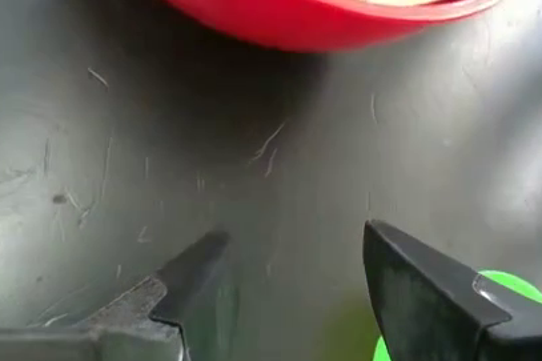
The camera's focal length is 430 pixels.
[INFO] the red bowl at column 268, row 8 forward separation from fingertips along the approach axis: 7.3 centimetres.
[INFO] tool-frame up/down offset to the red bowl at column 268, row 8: 5.6 centimetres up.
